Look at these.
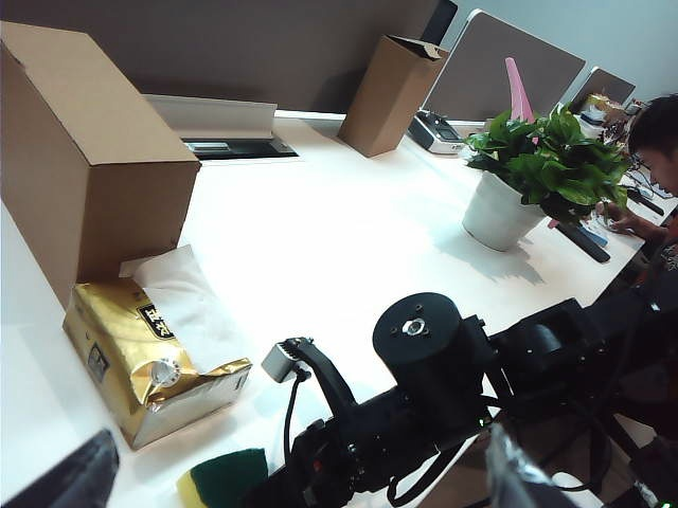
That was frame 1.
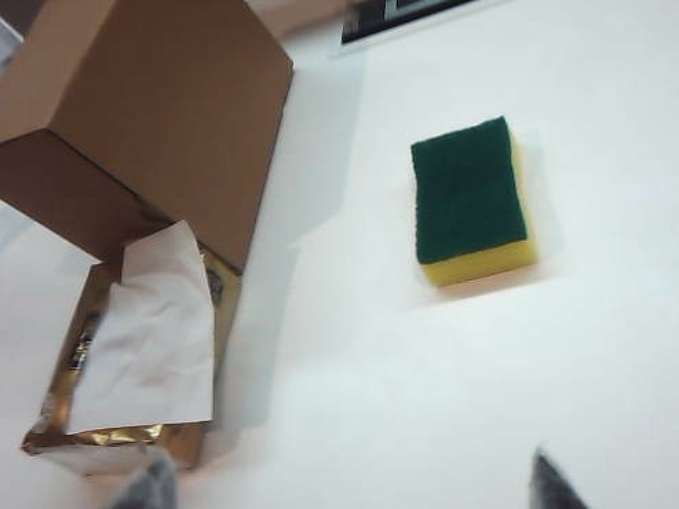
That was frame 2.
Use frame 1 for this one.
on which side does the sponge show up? left
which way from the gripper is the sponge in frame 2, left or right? right
